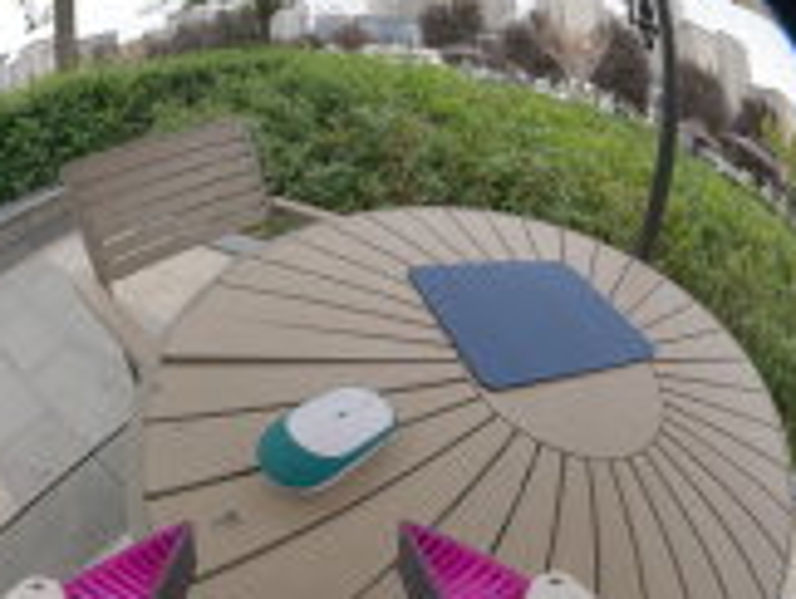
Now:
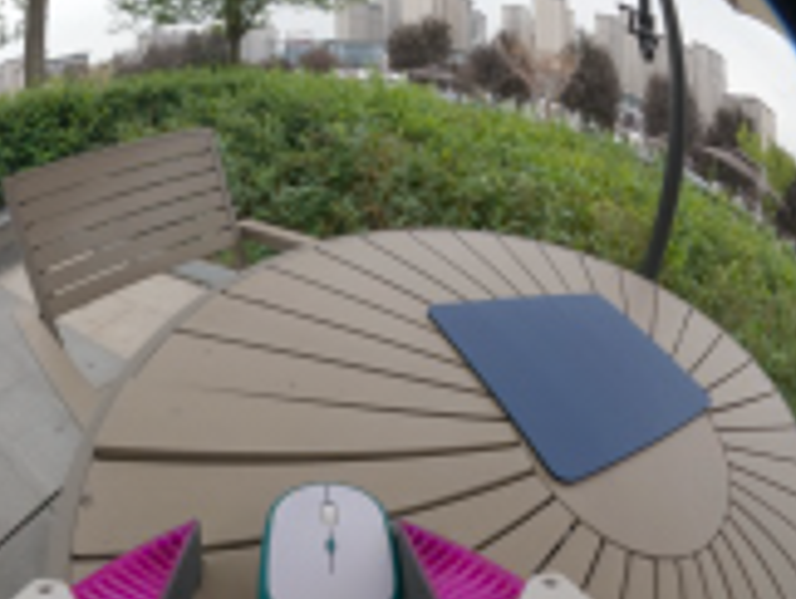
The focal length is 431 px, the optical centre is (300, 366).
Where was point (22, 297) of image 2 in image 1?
[66, 270]
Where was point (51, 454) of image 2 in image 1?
[97, 409]
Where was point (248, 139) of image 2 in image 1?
[280, 120]
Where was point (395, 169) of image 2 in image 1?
[419, 149]
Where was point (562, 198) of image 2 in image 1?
[575, 179]
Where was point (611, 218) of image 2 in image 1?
[622, 199]
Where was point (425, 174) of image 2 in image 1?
[447, 154]
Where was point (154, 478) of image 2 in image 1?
[205, 374]
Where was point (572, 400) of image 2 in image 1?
[510, 336]
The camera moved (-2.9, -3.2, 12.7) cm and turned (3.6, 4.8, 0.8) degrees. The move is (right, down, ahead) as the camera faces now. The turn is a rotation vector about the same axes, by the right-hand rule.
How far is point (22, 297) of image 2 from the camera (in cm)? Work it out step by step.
In image 1: (66, 270)
Lens distortion: too large to triangulate
Depth by eye ≈ 194.8 cm
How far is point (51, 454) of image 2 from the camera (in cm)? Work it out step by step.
In image 1: (97, 409)
Lens distortion: too large to triangulate
Depth by eye ≈ 116.5 cm
